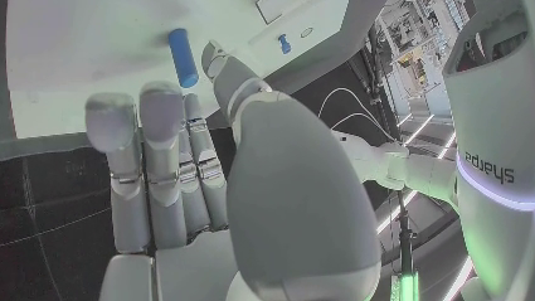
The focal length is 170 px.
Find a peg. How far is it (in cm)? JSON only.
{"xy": [184, 56], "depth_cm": 12.2}
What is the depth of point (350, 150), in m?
0.37
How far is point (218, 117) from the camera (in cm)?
51.0
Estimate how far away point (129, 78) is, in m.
0.15
